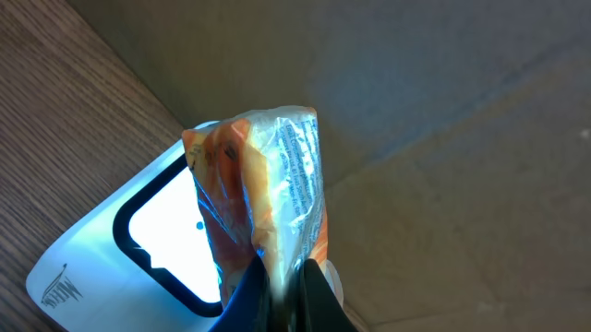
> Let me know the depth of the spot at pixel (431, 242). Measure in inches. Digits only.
8.5
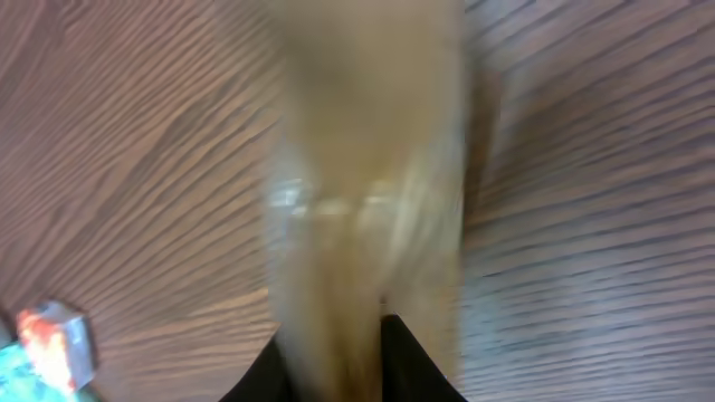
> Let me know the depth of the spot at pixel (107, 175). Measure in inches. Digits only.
9.9
